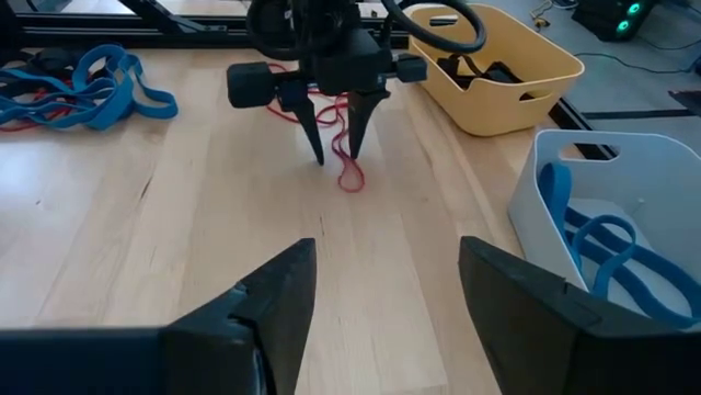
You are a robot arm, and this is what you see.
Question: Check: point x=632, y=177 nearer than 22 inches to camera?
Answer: yes

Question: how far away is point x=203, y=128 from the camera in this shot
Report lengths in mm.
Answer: I'd estimate 404 millimeters.

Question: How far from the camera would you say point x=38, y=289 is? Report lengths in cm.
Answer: Somewhere near 26.5 centimeters.

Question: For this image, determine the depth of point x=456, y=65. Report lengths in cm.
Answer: Approximately 49.9 centimeters.

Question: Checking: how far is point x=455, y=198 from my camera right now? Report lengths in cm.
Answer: About 35.9 centimeters from the camera.

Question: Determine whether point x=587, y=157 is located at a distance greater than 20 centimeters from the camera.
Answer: yes

